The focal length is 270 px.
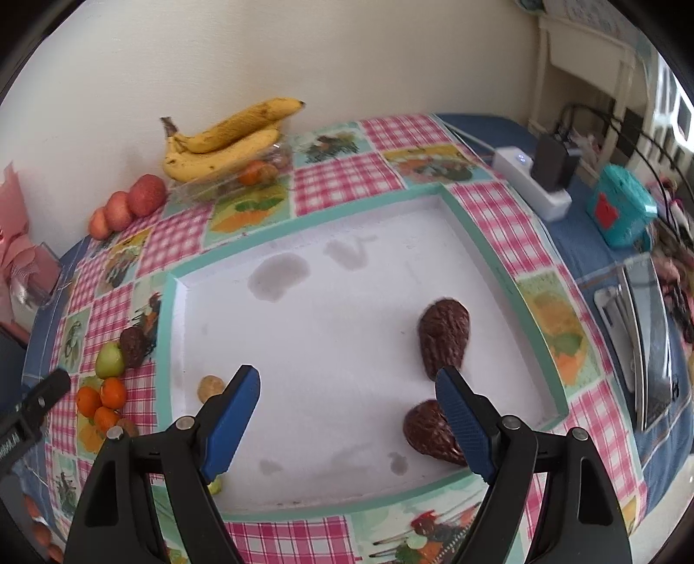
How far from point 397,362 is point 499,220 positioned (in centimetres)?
18.3

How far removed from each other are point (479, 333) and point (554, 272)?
11.7cm

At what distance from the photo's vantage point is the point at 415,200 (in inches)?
9.48

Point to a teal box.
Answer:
[620, 204]

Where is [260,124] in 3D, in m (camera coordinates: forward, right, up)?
(0.291, -0.115, 0.236)

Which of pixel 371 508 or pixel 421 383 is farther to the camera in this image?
pixel 421 383

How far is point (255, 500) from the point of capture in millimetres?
147

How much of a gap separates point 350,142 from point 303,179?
0.11m

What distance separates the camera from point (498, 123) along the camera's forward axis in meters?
0.37

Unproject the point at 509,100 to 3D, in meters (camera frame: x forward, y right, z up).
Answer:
(0.359, 0.340, 0.412)

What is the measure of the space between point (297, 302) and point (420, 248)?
119mm

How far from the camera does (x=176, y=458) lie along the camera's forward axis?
0.05 meters

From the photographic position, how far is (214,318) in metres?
0.23

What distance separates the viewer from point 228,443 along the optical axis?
0.241ft

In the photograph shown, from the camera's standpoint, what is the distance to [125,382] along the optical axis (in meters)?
0.21

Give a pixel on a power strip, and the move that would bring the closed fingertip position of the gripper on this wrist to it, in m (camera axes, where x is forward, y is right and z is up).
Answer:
(529, 182), offset (0.107, 0.216, 0.172)

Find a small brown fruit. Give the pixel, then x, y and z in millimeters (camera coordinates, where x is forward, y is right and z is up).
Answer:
(211,387), at (174, -101, -67)

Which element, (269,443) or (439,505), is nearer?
(439,505)

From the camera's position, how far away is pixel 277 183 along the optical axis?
1.061 feet

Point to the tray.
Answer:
[304,226]

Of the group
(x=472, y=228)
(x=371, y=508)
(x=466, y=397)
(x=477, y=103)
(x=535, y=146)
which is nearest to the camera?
(x=466, y=397)
